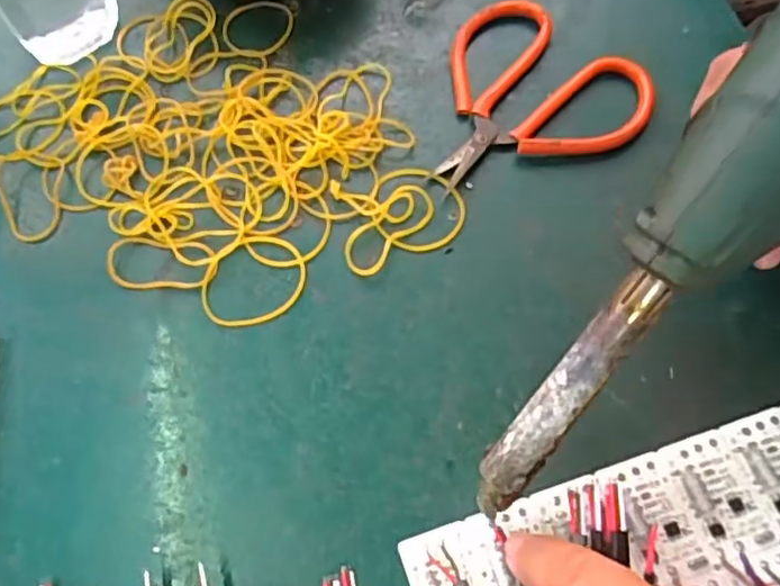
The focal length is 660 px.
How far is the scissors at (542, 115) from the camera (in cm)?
31.8
